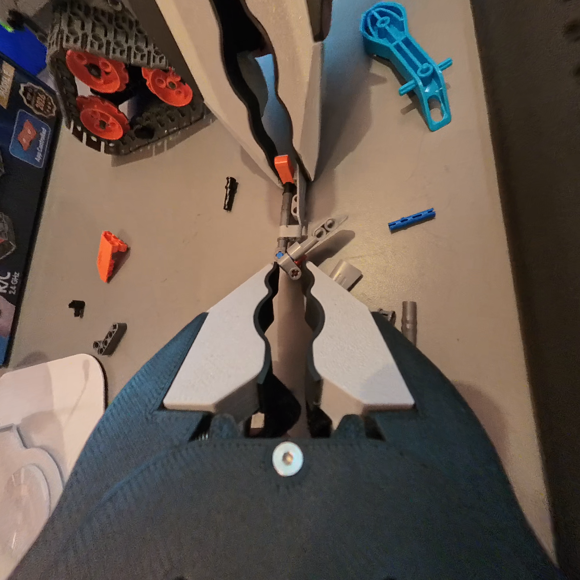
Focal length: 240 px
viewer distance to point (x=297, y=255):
137 millimetres
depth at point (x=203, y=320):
90 millimetres
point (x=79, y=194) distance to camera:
256 millimetres
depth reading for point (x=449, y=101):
141 millimetres
